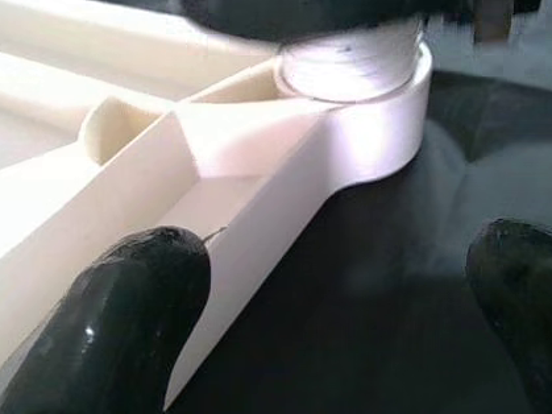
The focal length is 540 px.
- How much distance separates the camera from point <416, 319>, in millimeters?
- 158 millimeters
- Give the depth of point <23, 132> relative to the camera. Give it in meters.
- 0.24 meters
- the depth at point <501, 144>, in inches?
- 8 inches
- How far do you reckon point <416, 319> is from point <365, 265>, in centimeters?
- 3 centimeters
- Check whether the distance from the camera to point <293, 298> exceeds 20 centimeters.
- no
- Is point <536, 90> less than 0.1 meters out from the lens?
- no
